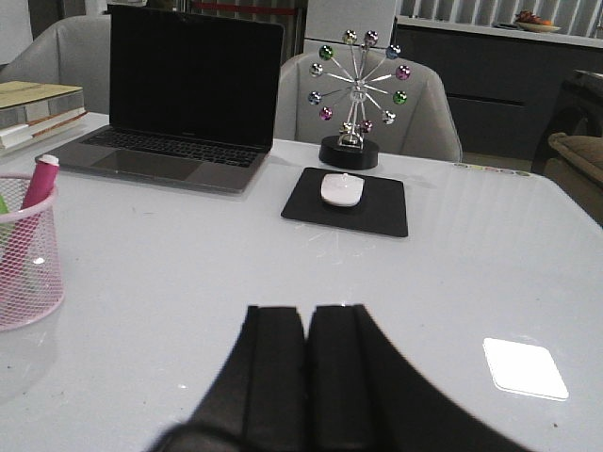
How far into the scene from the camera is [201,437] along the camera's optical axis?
0.072 m

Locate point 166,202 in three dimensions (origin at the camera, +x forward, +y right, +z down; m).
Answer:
(0.598, -0.170, -0.016)

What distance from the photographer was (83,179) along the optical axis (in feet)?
2.094

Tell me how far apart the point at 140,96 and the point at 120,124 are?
2.61 inches

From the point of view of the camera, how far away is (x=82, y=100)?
0.828m

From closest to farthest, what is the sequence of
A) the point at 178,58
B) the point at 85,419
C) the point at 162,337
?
1. the point at 85,419
2. the point at 162,337
3. the point at 178,58

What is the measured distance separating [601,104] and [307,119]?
1327mm

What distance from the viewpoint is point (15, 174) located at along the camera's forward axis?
39.4cm

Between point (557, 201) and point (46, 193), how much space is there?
28.24 inches

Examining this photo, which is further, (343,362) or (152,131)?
(152,131)

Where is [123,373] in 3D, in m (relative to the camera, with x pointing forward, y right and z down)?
(0.338, -0.126, 0.114)

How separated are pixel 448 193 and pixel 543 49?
113.12 inches

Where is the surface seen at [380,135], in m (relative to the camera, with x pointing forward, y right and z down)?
(1.020, 0.179, -0.176)

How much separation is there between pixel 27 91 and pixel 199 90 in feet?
0.906

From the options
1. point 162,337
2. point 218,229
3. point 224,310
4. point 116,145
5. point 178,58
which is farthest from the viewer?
point 178,58

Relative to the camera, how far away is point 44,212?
1.167ft

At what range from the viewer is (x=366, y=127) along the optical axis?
0.812 metres

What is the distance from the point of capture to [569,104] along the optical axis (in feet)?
6.562

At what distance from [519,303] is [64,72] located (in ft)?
3.808

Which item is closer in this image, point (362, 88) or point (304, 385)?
point (304, 385)

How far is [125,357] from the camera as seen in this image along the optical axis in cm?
35.1

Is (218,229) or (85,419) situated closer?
(85,419)

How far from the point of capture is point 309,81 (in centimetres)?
103.0
